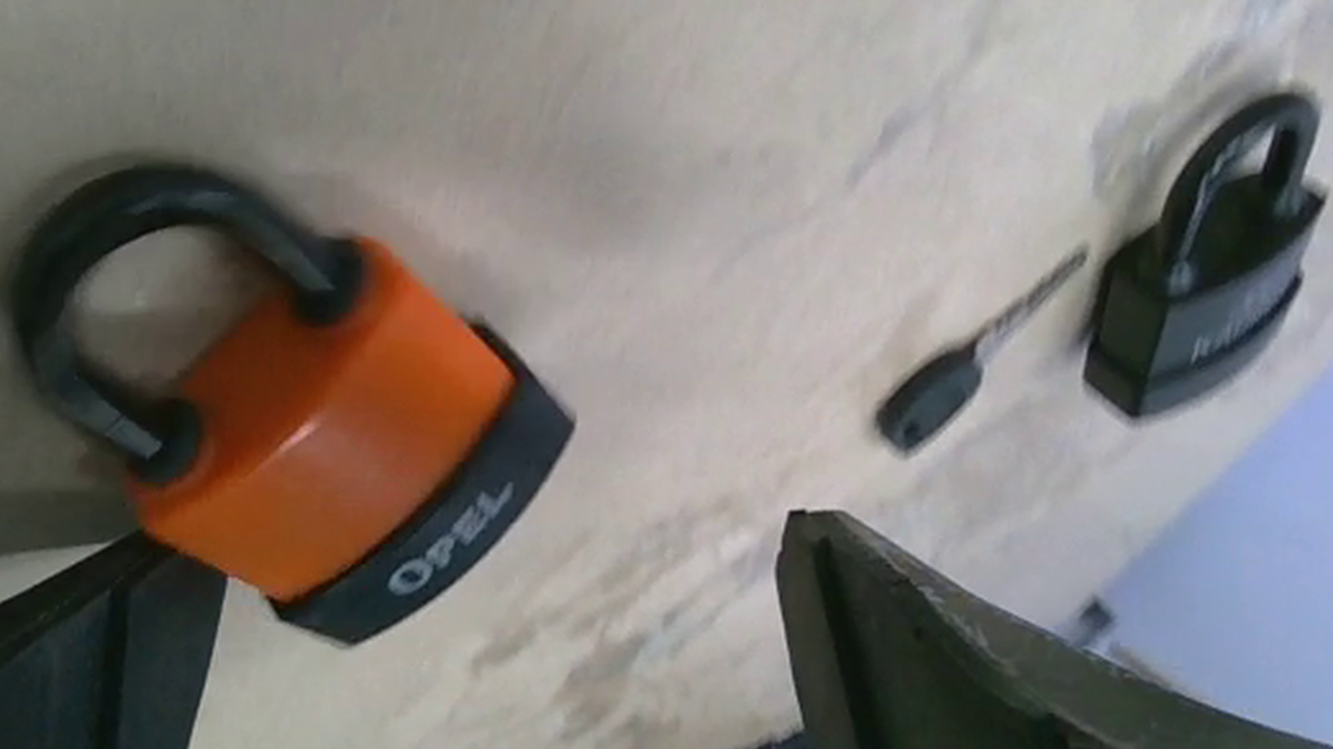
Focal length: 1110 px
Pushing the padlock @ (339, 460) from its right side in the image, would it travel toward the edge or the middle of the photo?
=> the edge
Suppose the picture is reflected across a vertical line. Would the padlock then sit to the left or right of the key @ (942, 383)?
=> right
